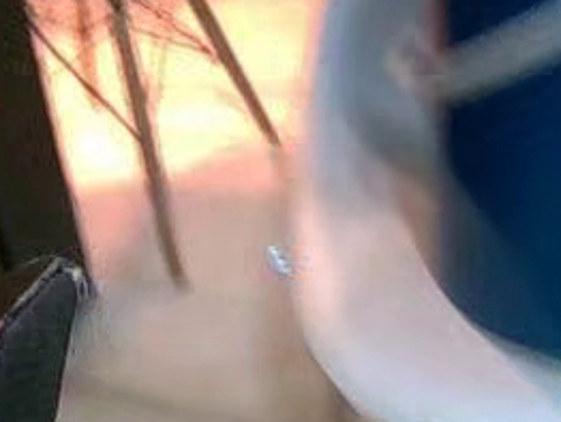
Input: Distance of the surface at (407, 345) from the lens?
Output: 57.7 centimetres
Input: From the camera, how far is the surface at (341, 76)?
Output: 73.3 centimetres
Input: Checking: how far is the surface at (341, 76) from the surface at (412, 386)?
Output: 28.9 centimetres
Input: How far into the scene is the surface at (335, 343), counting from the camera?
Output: 57.9 centimetres
